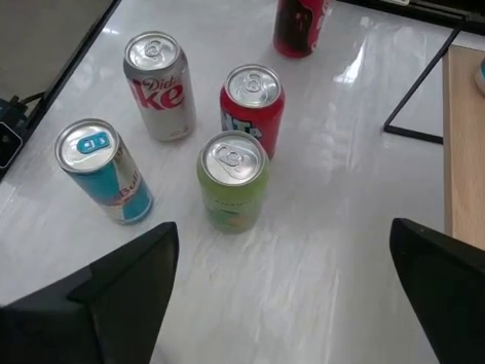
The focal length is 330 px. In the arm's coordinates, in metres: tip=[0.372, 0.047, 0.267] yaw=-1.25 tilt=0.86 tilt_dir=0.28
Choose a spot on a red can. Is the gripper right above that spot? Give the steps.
Red can: pixel (252, 107)
Spot straight below the gripper: (252, 327)
Error right in the picture ≈ -0.006 m
Error up in the picture ≈ 0.177 m
Picture right, in the arm's axes = (cos(yaw), sin(yaw)) = (cos(-1.25), sin(-1.25)) = (0.315, -0.949)
Picture up, in the arm's axes = (-sin(yaw), cos(yaw)) = (0.949, 0.315)
Move = error right × picture right + error up × picture up = -0.006 × (0.315, -0.949) + 0.177 × (0.949, 0.315) = (0.166, 0.061) m
New position = tip + move = (0.372, 0.047) + (0.166, 0.061) = (0.538, 0.108) m
Length of the move = √(0.166² + 0.061²) = 0.177 m
Lined up (within 0.02 m)? 0.177 ≥ 0.02, so no
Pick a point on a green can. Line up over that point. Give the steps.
Green can: pixel (234, 179)
Spot straight below the gripper: (252, 327)
Error right in the picture ≈ -0.021 m
Error up in the picture ≈ 0.103 m
Picture right, in the arm's axes = (cos(yaw), sin(yaw)) = (cos(-1.25), sin(-1.25)) = (0.315, -0.949)
Picture up, in the arm's axes = (-sin(yaw), cos(yaw)) = (0.949, 0.315)
Move = error right × picture right + error up × picture up = -0.021 × (0.315, -0.949) + 0.103 × (0.949, 0.315) = (0.091, 0.052) m
New position = tip + move = (0.372, 0.047) + (0.091, 0.052) = (0.463, 0.099) m
Length of the move = √(0.091² + 0.052²) = 0.105 m
Already lined up (within 0.02 m)? 0.105 ≥ 0.02, so no
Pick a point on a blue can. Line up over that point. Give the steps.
Blue can: pixel (105, 169)
Spot straight below the gripper: (252, 327)
Error right in the picture ≈ -0.126 m
Error up in the picture ≈ 0.105 m
Picture right, in the arm's axes = (cos(yaw), sin(yaw)) = (cos(-1.25), sin(-1.25)) = (0.315, -0.949)
Picture up, in the arm's axes = (-sin(yaw), cos(yaw)) = (0.949, 0.315)
Move = error right × picture right + error up × picture up = -0.126 × (0.315, -0.949) + 0.105 × (0.949, 0.315) = (0.060, 0.153) m
New position = tip + move = (0.372, 0.047) + (0.060, 0.153) = (0.432, 0.200) m
Length of the move = √(0.060² + 0.153²) = 0.164 m
Already lined up (within 0.02 m)? 0.164 ≥ 0.02, so no
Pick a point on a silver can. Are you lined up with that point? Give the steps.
Silver can: pixel (159, 86)
Spot straight below the gripper: (252, 327)
Error right in the picture ≈ -0.100 m
Error up in the picture ≈ 0.212 m
Picture right, in the arm's axes = (cos(yaw), sin(yaw)) = (cos(-1.25), sin(-1.25)) = (0.315, -0.949)
Picture up, in the arm's axes = (-sin(yaw), cos(yaw)) = (0.949, 0.315)
Move = error right × picture right + error up × picture up = -0.100 × (0.315, -0.949) + 0.212 × (0.949, 0.315) = (0.170, 0.162) m
New position = tip + move = (0.372, 0.047) + (0.170, 0.162) = (0.542, 0.209) m
Length of the move = √(0.170² + 0.162²) = 0.235 m
Lined up (within 0.02 m)? 0.235 ≥ 0.02, so no
